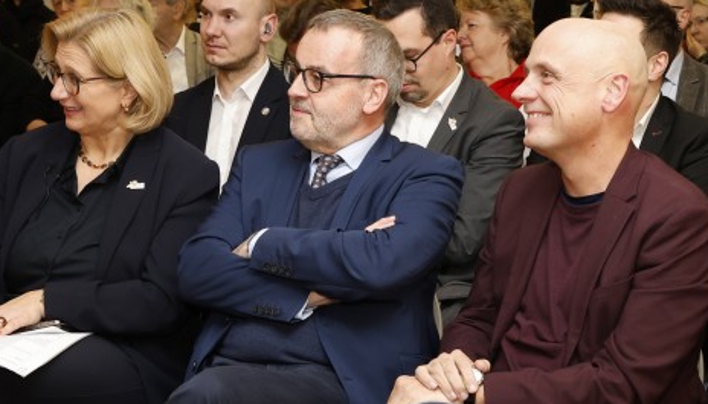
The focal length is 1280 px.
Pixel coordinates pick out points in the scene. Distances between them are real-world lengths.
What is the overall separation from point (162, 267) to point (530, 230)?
982 mm

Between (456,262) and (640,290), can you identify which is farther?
(456,262)

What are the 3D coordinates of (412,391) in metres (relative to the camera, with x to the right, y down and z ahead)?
(0.12, 0.40, 2.71)

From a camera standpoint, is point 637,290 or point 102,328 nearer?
point 637,290

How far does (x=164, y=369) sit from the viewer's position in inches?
128

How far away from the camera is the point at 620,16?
165 inches

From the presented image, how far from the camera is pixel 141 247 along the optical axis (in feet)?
10.8

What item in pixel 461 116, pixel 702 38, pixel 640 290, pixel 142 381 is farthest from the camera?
pixel 702 38

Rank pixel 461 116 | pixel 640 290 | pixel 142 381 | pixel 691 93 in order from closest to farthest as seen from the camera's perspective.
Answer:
1. pixel 640 290
2. pixel 142 381
3. pixel 461 116
4. pixel 691 93

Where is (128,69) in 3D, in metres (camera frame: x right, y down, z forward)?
(-0.59, -0.35, 3.40)

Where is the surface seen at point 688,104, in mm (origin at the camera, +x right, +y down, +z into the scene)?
(1218, -355, 4623)

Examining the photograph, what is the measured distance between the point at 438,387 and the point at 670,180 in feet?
2.13

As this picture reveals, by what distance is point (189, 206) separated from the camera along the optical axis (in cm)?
335

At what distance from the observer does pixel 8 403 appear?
2910 millimetres

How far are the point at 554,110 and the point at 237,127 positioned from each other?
1.90 meters

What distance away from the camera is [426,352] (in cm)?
305

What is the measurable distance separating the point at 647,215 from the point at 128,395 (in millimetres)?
1307

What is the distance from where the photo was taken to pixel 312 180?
3.26m

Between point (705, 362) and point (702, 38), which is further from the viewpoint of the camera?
point (702, 38)

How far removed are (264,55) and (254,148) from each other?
46.8 inches

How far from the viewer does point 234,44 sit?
14.4 ft

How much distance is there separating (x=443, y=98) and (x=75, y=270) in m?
1.38

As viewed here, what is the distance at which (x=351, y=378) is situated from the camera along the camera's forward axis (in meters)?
2.90
